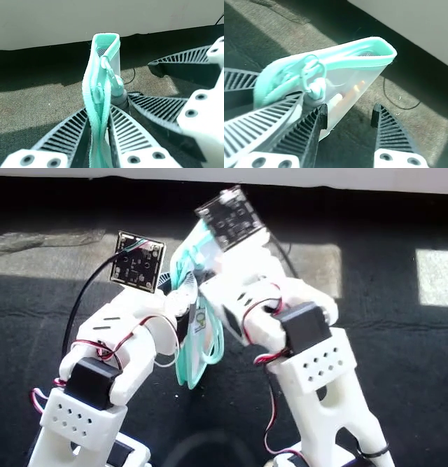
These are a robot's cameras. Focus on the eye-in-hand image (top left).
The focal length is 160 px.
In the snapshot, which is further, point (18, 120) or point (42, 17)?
point (42, 17)

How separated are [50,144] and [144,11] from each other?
0.459m

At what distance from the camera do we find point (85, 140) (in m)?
0.105

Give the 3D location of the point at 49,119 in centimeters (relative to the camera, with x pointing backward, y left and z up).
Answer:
(-28.2, 10.5, -6.8)

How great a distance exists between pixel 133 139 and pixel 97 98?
40mm

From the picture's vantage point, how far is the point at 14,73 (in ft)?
1.062

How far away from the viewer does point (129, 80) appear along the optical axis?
346 mm

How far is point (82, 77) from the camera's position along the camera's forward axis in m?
0.337

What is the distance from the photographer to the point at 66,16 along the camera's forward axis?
401 millimetres

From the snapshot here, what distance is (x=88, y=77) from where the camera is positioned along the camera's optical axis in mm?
117

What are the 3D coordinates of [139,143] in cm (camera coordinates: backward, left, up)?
(-8.8, -1.7, -3.4)

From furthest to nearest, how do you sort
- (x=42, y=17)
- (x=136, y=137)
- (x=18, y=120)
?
(x=42, y=17)
(x=18, y=120)
(x=136, y=137)

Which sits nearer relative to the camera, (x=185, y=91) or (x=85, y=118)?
(x=85, y=118)

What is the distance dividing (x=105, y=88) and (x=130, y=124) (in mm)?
34

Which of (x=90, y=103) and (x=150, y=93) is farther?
(x=150, y=93)

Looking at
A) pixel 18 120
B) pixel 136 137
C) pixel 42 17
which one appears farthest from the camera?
pixel 42 17

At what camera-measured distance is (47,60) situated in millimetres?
348

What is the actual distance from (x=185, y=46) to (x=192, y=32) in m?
0.071

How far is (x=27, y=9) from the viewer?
360 mm

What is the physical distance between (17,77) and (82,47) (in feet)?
0.500

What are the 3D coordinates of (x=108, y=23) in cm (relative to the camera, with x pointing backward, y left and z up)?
(-44.3, -0.1, 15.9)

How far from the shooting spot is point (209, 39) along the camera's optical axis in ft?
1.501

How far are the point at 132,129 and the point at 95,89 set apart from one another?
0.037m
